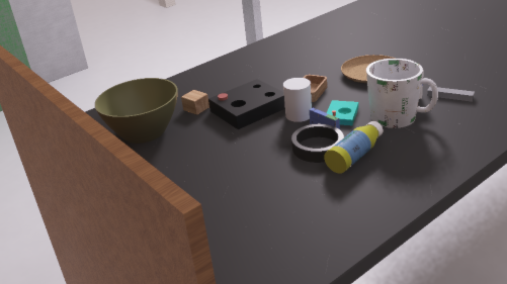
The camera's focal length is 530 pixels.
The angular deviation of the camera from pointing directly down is 58°.
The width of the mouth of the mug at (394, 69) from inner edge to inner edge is 9.0 centimetres.
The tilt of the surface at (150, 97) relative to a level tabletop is 64°.
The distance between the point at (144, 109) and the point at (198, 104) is 12.0 centimetres.
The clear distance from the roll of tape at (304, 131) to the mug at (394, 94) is 8.7 centimetres.
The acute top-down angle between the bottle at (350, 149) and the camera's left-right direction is 48°.
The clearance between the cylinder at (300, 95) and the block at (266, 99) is 1.5 centimetres.
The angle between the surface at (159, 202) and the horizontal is 90°.
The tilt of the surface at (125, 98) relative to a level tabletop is 66°.
